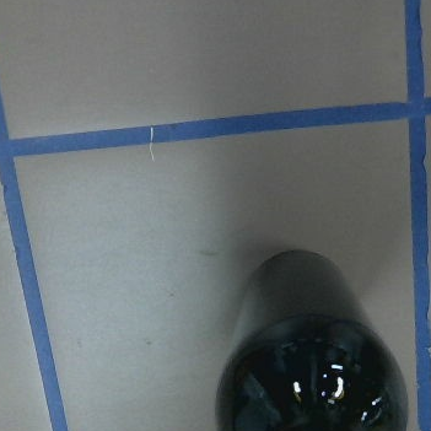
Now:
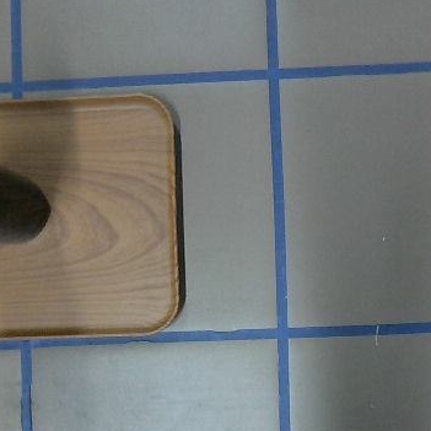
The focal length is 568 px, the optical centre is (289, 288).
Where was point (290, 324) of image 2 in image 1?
[12, 134]
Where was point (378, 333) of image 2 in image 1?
[154, 139]
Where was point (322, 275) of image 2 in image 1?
[51, 48]
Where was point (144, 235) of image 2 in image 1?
out of view
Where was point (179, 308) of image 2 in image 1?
out of view
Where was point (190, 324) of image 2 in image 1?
out of view
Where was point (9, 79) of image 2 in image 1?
out of view
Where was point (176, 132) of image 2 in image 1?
out of view
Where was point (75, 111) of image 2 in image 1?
out of view
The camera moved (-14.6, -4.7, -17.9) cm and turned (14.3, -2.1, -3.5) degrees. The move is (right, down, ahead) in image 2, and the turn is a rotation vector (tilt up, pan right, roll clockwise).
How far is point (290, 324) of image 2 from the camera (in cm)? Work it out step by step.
In image 1: (12, 134)
Lens distortion: small
With the camera's turn undone = (12, 134) rotated by (-14.3, 2.1, 3.5) degrees = (52, 266)
Shift in x = 52 − 290 = -238 px
Pixels from centre = 52 − 289 = -237 px
Depth = (focal length × move right − pixels from centre × move ahead) / shift = (568 × (-14.6) − (-237) × (-17.9)) / (-238) = (-8292.8 − 4242.3) / (-238) = -12535.1 / (-238) = 52.7 cm
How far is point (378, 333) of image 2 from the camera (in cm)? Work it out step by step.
In image 1: (154, 139)
Lens distortion: small
With the camera's turn undone = (154, 139) rotated by (-14.3, 2.1, 3.5) degrees = (185, 278)
Shift in x = 185 − 378 = -193 px
Pixels from centre = 185 − 289 = -104 px
Depth = (focal length × move right − pixels from centre × move ahead) / shift = (568 × (-14.6) − (-104) × (-17.9)) / (-193) = (-8292.8 − 1861.6) / (-193) = -10154.4 / (-193) = 52.6 cm
